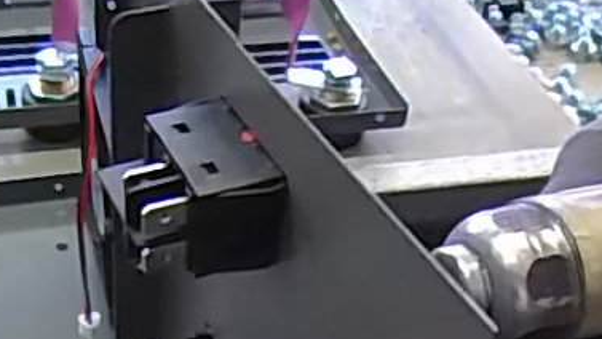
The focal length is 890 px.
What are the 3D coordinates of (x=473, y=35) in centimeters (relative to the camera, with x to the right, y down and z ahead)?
(11.5, -9.0, 62.7)

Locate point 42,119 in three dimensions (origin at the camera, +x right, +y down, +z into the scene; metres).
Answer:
(-0.136, -0.027, 0.459)

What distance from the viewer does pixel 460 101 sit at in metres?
0.548

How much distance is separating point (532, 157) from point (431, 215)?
6.5cm

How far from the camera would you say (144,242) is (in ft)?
0.537

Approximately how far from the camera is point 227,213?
16.4 centimetres

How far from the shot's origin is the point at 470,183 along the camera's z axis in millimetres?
486

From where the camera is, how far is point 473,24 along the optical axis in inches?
25.28

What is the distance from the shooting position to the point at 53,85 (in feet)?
1.518

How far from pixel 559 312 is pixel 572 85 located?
48.4cm

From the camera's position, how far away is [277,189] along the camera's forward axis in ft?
0.541

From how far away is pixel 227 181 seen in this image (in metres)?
0.164

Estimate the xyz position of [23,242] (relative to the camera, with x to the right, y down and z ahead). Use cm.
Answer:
(-12.3, 3.2, 38.4)

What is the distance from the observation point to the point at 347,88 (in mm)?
489
